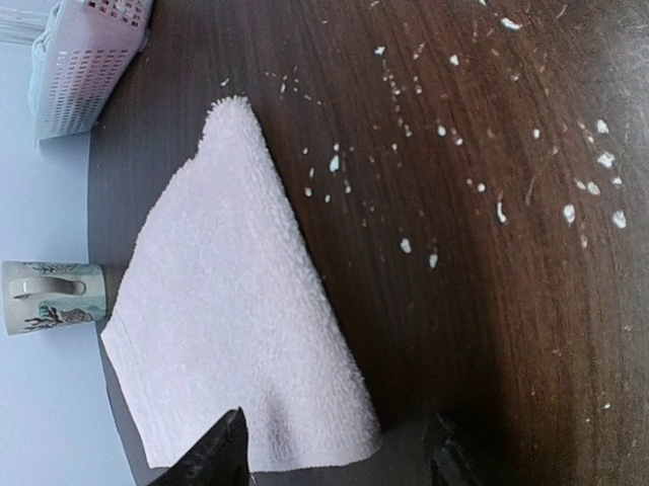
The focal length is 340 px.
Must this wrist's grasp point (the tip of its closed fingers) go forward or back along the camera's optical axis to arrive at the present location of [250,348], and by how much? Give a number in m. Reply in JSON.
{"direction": "forward", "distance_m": 0.037}

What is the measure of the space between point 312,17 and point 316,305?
12.1 cm

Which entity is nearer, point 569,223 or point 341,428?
point 569,223

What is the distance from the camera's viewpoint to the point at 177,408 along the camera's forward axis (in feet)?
0.605

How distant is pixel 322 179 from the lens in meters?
0.122

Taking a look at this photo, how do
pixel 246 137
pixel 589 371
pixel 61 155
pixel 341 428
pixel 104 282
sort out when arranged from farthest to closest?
pixel 61 155 → pixel 104 282 → pixel 246 137 → pixel 341 428 → pixel 589 371

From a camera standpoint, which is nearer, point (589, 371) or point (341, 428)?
point (589, 371)

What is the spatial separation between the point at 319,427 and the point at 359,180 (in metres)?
0.085

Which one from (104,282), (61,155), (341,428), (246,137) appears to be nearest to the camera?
(341,428)

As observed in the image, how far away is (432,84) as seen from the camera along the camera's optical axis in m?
0.093

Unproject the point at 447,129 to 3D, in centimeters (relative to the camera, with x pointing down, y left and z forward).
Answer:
(-3.6, -3.3, 9.1)

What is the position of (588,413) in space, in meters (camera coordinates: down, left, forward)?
(0.042, -0.066, 0.065)

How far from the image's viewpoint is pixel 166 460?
21.5 cm

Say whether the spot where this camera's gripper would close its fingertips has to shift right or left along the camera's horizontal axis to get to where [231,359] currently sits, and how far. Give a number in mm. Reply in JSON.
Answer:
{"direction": "left", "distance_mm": 46}

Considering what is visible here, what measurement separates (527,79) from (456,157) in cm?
3.1

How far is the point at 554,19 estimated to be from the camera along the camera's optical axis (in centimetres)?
6.6

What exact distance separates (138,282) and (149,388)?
3.24 inches

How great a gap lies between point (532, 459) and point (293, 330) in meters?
0.088

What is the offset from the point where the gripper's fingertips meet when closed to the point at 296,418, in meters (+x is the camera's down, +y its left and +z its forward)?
(0.007, 0.014, 0.020)

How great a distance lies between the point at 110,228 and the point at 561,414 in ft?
1.401

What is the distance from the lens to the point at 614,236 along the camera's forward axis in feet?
0.206

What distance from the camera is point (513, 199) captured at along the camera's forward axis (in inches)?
3.14

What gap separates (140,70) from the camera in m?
0.289

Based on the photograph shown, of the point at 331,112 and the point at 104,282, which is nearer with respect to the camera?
the point at 331,112

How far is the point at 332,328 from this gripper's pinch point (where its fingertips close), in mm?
33

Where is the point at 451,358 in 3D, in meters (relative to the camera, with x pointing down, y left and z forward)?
(0.031, -0.034, 0.092)

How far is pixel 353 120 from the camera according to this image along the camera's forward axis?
0.369 ft
